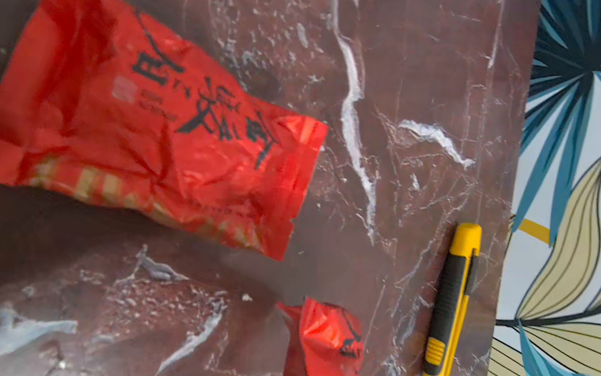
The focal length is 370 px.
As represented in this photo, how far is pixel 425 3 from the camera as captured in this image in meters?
0.254

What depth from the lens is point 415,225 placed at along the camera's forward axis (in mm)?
275

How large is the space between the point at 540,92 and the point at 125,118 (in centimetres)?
50.9

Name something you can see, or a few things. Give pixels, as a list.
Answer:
- red tea bag (322, 356)

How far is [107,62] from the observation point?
3.87 inches

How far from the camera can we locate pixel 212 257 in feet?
0.507

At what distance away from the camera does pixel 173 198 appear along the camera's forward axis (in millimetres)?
110

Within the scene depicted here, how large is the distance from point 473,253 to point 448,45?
15.7cm

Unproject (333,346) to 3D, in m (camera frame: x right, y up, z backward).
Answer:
(0.010, -0.045, -0.109)

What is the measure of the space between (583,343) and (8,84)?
56.6 centimetres

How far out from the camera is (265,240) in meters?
0.142

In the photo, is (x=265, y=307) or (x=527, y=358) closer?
(x=265, y=307)

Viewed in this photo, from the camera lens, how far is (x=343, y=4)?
0.650 ft

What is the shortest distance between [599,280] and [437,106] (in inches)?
12.64

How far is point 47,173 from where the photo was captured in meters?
0.097

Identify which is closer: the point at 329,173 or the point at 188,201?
the point at 188,201

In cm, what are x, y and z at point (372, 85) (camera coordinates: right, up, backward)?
(4.1, 5.4, -22.2)
